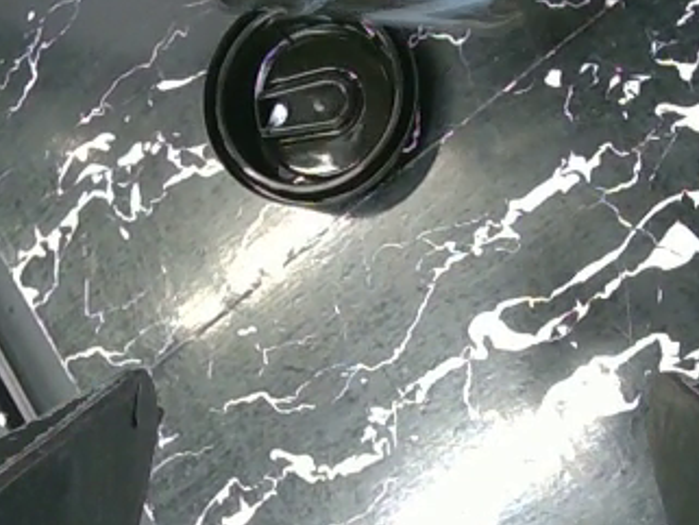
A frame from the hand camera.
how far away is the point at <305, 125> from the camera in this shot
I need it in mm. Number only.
363
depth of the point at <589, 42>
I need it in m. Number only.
0.324
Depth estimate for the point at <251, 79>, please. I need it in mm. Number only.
365
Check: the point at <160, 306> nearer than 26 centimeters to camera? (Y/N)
N
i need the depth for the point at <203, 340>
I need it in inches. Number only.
15.1
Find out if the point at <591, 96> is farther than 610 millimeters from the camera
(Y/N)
N
